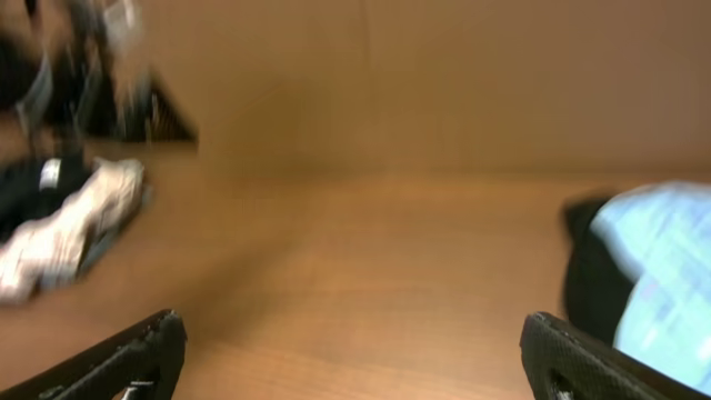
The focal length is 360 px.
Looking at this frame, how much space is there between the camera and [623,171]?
61.4 cm

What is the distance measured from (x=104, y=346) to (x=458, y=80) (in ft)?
1.823

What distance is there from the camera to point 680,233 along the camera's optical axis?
49.1 centimetres

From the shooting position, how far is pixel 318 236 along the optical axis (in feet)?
2.089

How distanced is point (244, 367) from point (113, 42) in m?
0.410

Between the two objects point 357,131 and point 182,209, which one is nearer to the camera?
point 357,131

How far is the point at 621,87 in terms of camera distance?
50.9 cm

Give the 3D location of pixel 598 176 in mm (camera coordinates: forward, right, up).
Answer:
(620, 427, 39)

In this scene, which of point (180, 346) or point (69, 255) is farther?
point (69, 255)

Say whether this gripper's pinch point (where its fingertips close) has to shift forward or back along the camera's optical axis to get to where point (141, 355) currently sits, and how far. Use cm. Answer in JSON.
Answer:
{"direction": "back", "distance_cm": 1.8}

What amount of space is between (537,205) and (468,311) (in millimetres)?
236

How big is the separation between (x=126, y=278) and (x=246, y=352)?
306mm

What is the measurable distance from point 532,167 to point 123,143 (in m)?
0.614

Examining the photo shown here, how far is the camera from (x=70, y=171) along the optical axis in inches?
30.49

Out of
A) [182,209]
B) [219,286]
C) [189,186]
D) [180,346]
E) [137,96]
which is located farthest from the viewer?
[189,186]

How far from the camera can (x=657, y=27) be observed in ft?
1.470

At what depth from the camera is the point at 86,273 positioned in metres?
0.667

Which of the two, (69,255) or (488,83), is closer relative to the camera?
(488,83)

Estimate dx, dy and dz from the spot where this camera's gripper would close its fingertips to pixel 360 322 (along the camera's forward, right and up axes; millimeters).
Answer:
(410, 12, -139)

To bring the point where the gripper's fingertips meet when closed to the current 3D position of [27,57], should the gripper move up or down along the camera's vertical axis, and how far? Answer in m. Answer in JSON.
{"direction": "up", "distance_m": 0.138}

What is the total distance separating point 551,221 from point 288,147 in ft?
1.578

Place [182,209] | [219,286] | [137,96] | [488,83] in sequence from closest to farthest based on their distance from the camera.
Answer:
[137,96] < [488,83] < [219,286] < [182,209]

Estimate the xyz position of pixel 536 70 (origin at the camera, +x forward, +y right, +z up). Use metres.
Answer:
(0.512, 0.263, 0.183)

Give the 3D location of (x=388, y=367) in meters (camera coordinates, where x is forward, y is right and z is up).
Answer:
(0.453, 0.045, -0.213)

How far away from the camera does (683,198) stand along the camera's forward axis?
0.534m

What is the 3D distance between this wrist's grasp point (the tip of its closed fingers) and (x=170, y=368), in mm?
46

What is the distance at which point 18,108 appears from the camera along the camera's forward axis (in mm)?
260
